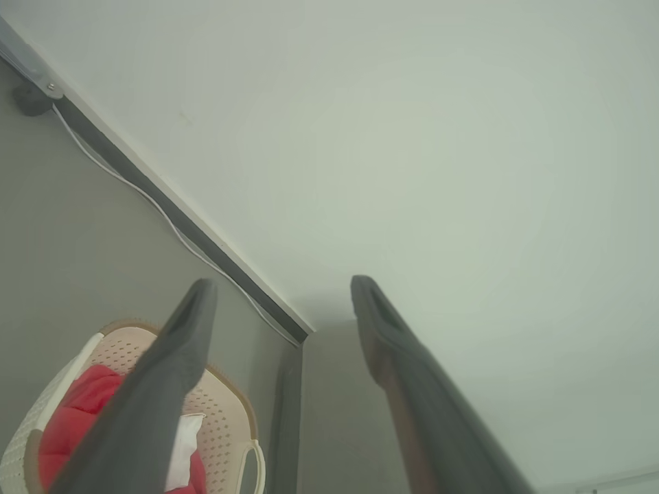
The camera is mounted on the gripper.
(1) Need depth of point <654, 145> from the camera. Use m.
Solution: 0.677 m
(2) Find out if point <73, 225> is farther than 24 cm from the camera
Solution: yes
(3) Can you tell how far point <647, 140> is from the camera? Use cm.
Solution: 67.2 cm
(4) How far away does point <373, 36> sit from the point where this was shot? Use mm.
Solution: 580 mm
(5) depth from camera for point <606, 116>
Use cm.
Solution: 65.0 cm
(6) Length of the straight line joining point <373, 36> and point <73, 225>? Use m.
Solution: 0.619 m
